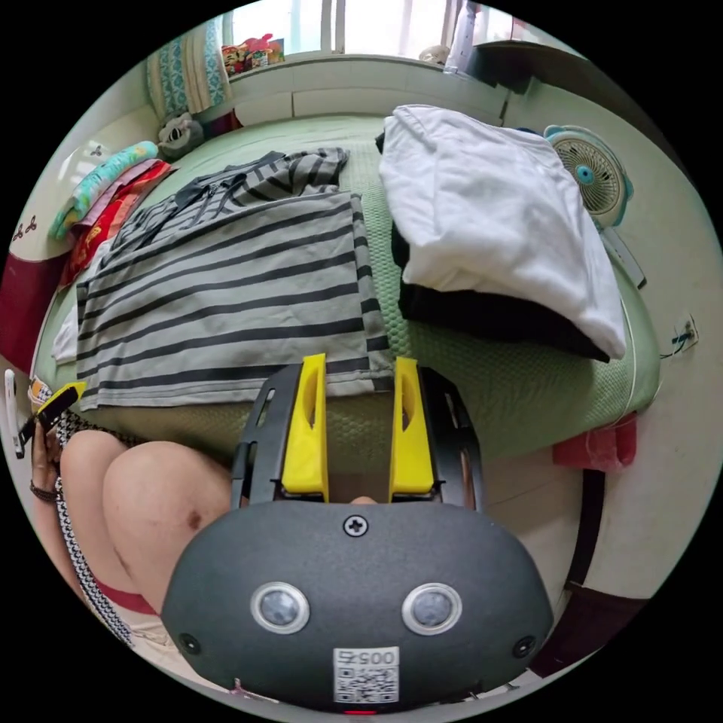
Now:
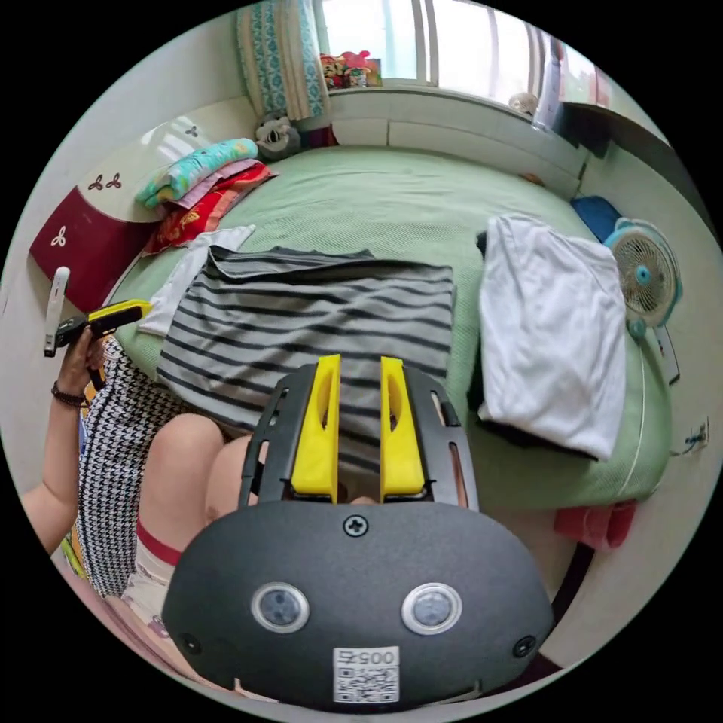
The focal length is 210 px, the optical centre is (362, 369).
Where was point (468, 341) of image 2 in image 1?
[388, 244]
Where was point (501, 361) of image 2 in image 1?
[419, 190]
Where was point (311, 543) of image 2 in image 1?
on the gripper
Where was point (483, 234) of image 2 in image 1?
[383, 133]
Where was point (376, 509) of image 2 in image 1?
on the gripper
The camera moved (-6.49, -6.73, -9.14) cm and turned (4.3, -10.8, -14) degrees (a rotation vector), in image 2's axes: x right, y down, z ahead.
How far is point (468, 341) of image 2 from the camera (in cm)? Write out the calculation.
Same point in image 1: (388, 244)
Lens distortion: too large to triangulate
Depth by eye ~ 30.6 cm
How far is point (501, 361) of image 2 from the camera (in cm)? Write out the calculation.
Same point in image 1: (419, 190)
Lens distortion: too large to triangulate
Depth by eye ~ 17.3 cm
